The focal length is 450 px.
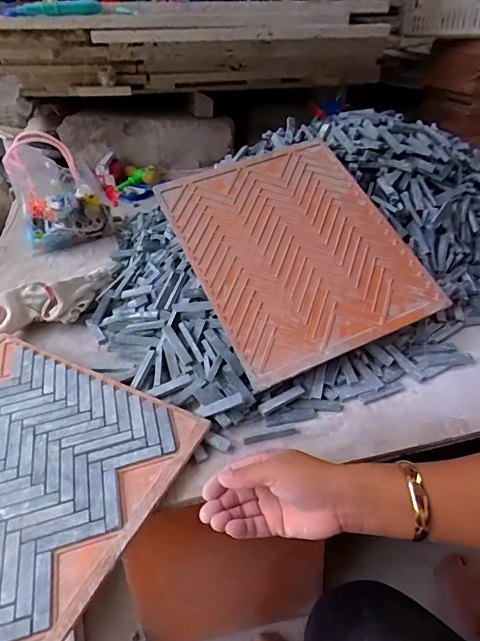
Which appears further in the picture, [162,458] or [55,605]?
[162,458]

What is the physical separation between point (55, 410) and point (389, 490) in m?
0.389

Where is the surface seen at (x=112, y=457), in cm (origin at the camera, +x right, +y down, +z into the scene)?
(-13.8, 14.8, 48.4)

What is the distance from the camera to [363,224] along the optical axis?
67.4cm

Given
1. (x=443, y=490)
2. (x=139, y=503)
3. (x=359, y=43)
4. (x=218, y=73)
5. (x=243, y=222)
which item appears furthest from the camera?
(x=218, y=73)

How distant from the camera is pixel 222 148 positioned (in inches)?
55.71

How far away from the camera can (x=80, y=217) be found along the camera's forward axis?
874 millimetres

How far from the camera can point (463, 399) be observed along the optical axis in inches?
22.21

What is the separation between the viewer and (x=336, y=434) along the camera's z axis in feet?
1.731

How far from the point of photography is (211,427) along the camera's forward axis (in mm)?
528

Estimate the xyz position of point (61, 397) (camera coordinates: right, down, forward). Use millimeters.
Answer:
(-221, 95, 554)

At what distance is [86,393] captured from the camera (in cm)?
55.5

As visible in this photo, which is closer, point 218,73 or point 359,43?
point 359,43

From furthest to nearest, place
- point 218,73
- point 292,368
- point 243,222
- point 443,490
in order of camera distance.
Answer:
1. point 218,73
2. point 243,222
3. point 292,368
4. point 443,490

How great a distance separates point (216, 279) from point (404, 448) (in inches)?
12.38

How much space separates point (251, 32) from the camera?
1.033 m

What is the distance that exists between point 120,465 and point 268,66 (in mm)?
1143

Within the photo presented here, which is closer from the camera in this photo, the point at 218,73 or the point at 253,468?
the point at 253,468

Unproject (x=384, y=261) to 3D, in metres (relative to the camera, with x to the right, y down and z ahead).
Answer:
(0.206, -0.084, 0.637)

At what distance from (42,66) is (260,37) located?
502 mm

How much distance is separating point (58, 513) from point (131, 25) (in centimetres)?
94.9

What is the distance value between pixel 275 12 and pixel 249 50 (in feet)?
0.394

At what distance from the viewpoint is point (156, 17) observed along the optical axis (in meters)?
0.986
